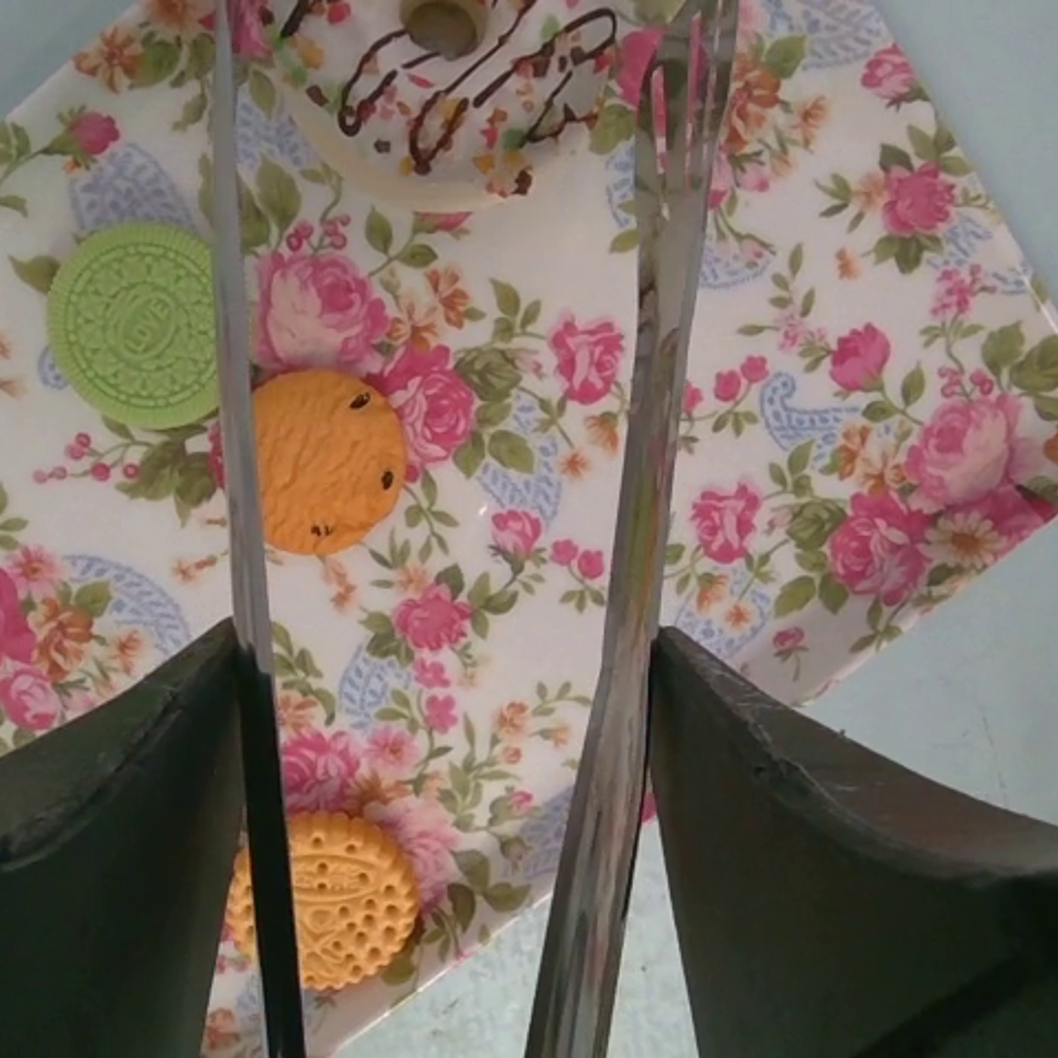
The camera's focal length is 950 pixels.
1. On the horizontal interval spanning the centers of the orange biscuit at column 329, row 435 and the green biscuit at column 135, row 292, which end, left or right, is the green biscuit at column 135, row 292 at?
left
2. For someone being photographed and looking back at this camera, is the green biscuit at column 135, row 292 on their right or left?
right
